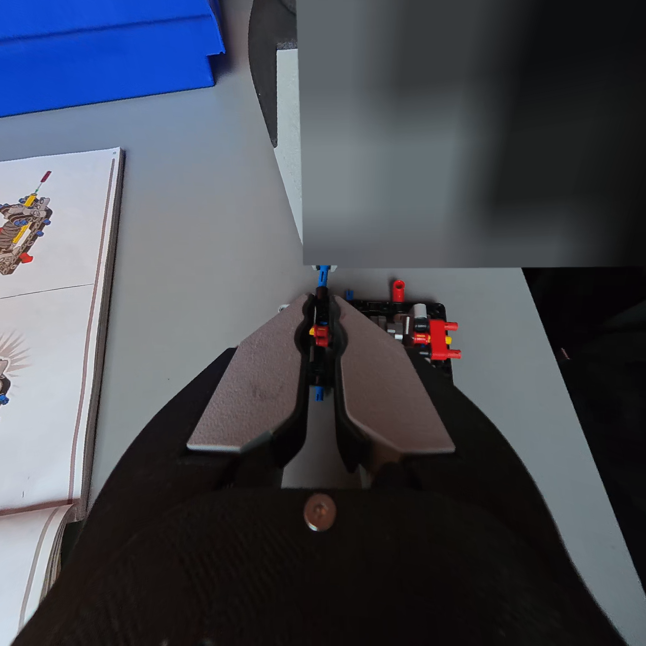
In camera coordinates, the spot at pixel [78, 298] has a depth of 181 mm.
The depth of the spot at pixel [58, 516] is 132 mm.
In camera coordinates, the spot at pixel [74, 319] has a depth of 176 mm.
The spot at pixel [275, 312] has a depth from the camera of 183 mm.
